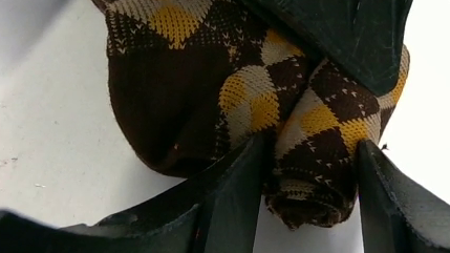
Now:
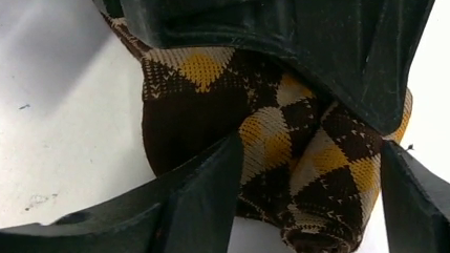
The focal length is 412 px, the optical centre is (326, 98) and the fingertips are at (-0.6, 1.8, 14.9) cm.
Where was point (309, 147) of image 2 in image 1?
[297, 107]
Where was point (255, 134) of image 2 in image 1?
[239, 95]
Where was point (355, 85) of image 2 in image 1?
[345, 37]
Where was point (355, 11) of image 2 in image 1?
out of view
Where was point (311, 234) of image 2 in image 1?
[297, 201]
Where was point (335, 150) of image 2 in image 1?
[324, 111]
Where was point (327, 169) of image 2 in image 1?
[315, 131]
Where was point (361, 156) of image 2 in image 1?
[352, 117]
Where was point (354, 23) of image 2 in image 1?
out of view
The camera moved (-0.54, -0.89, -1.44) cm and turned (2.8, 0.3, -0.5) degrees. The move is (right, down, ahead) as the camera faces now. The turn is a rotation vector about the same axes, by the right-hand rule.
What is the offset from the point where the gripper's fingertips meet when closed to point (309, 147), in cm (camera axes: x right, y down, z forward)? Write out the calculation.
In image 1: (297, 107)
Lens distortion: small
With the camera's turn undone = (297, 107) rotated by (-2.8, -0.3, 0.5) degrees = (295, 127)
Parallax in y = 127 - 147 = -20 px
Pixels from centre = 127 - 98 = 29 px
Depth = (focal length * move down - pixels from centre * move ahead) / parallax = (412 * (-0.89) - 29 * (-1.44)) / (-20) = (-366.68 - (-41.76)) / (-20) = -324.92 / (-20) = 16.2 cm
Right of the camera = (x - centre x) * depth / focal length = (309 - 326) * 16.2 / 412 = -0.7 cm
Down from the camera = (y - centre y) * depth / focal length = (147 - 98) * 16.2 / 412 = 1.9 cm
Offset = (right, down, depth) - fingertips = (-0.7, 1.9, 16.2) - (-0.6, 1.8, 14.9) = (-0.1, 0.1, 1.3) cm
Would closing now pinch that exact spot? maybe
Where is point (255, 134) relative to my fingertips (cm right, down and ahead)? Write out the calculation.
In image 1: (239, 95)
Lens distortion: small
With the camera's turn undone = (239, 95) rotated by (-2.8, -0.3, 0.5) degrees = (237, 114)
Parallax in y = 114 - 134 = -20 px
Pixels from centre = 114 - 98 = 16 px
Depth = (focal length * move down - pixels from centre * move ahead) / parallax = (412 * (-0.89) - 16 * (-1.44)) / (-20) = (-366.68 - (-23.04)) / (-20) = -343.64 / (-20) = 17.2 cm
Right of the camera = (x - centre x) * depth / focal length = (255 - 326) * 17.2 / 412 = -3.0 cm
Down from the camera = (y - centre y) * depth / focal length = (134 - 98) * 17.2 / 412 = 1.5 cm
Offset = (right, down, depth) - fingertips = (-3.0, 1.5, 17.2) - (-0.6, 1.8, 14.9) = (-2.4, -0.3, 2.3) cm
Would closing now pinch that exact spot? no
